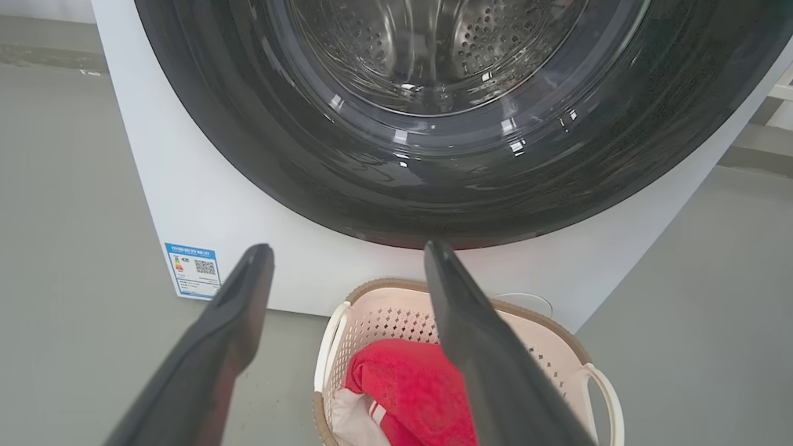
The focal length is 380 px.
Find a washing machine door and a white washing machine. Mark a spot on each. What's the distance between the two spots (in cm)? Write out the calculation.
Washing machine door: pixel (238, 114), depth ≈ 34.1 cm
White washing machine: pixel (222, 217), depth ≈ 46.2 cm
Offset across the image ≈ 11.4 cm
Depth offset = 46.2 − 34.1 = 12.1 cm
Total distance = √(offset across the image² + depth offset²) = √(11.4² + 12.1²) = 16.6 cm
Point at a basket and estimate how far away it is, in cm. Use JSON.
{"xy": [568, 346], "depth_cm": 42.7}
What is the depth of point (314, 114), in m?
0.367
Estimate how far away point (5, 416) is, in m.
0.425
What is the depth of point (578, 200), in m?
0.340
